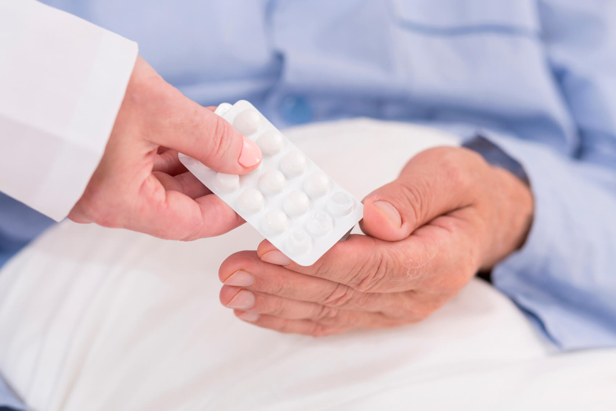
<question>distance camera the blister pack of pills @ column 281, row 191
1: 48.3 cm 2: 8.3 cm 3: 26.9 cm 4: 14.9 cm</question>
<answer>3</answer>
